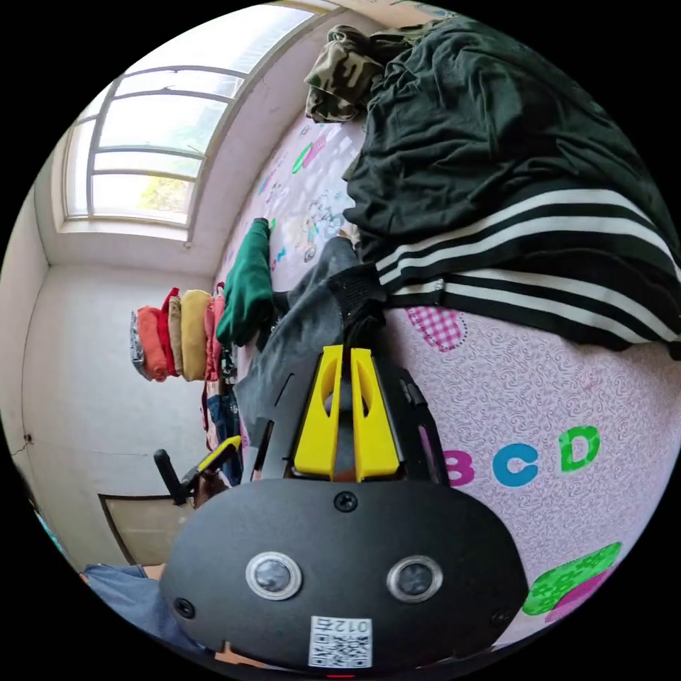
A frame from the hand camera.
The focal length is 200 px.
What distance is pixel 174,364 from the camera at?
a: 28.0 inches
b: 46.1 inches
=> a
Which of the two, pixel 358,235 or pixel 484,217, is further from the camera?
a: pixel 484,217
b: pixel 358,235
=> b
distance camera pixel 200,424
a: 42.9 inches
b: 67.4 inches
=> b
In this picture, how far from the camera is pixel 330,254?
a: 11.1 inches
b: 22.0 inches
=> a
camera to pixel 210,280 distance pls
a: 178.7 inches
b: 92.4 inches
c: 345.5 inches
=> b
